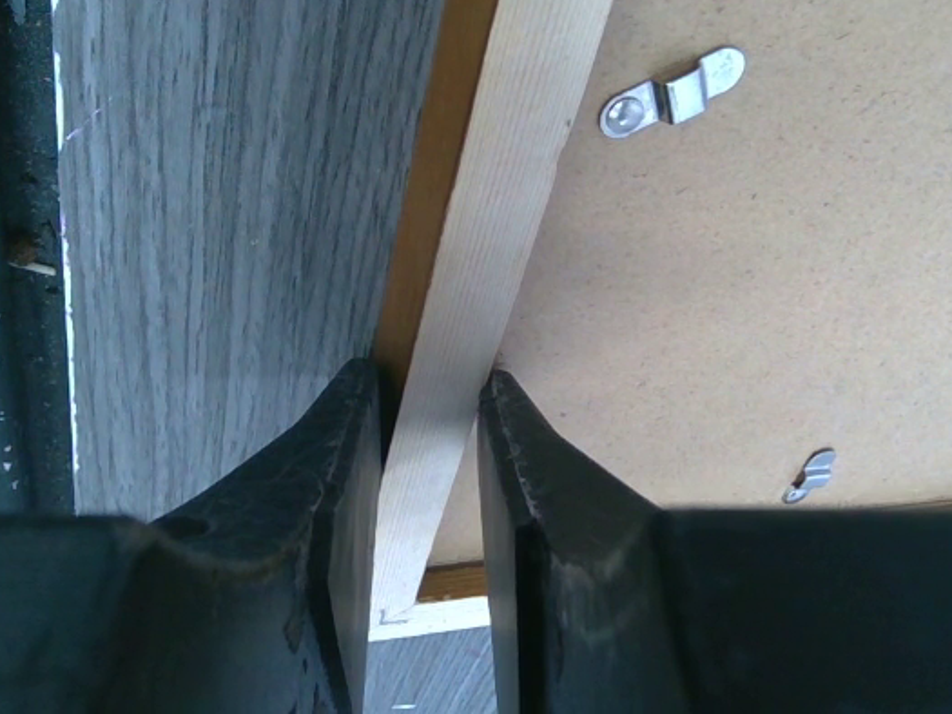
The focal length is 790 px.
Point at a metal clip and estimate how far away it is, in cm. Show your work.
Pixel: (650, 102)
Edge pixels: (603, 128), (744, 66)
Span in pixels = sqrt((744 - 603)^2 + (128 - 66)^2) = 154 px
Real span: about 2.3 cm
Distance from the camera = focal length * real span / span in pixels = 790 * 2.3 / 154 = 11.8 cm
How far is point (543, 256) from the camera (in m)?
0.136
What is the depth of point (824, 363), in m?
0.176
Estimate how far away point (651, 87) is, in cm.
11.9
